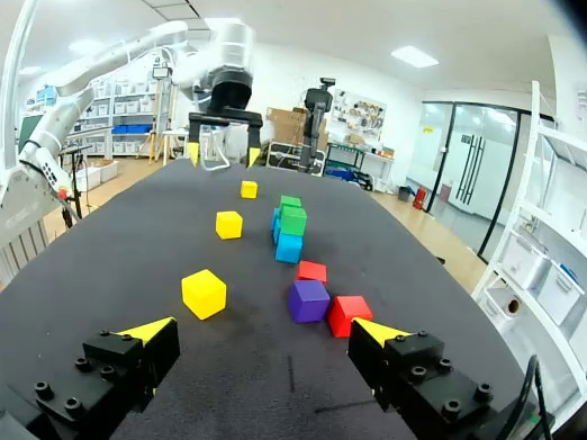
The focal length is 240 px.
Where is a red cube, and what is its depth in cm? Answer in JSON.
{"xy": [346, 308], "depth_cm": 20.6}
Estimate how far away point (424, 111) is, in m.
3.888
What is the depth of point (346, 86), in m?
3.875
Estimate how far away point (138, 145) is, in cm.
400.8
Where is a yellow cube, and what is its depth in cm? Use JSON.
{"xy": [204, 290], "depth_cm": 19.7}
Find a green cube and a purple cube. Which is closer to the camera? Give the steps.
Green cube: pixel (294, 218), depth ≈ 30.7 cm
Purple cube: pixel (308, 299), depth ≈ 21.1 cm
Compare the depths: 21.1 < 30.7
Answer: purple cube
